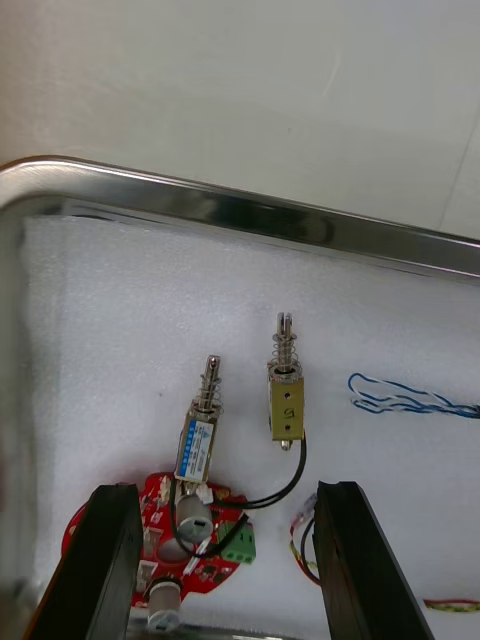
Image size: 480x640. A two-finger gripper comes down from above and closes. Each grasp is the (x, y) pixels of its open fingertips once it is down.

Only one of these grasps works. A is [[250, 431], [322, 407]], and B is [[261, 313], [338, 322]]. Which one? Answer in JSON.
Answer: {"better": "A", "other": "misses"}

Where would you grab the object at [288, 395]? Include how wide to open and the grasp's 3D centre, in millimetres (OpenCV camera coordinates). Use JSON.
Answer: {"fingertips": [[241, 386], [324, 384]], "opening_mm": 36, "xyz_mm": [22, 32, 168]}

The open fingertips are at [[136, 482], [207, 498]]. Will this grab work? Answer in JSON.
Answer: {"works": false, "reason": "misses"}

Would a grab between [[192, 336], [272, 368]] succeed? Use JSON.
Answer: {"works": false, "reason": "misses"}

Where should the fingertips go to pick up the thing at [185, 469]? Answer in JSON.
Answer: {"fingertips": [[162, 400], [243, 421]]}

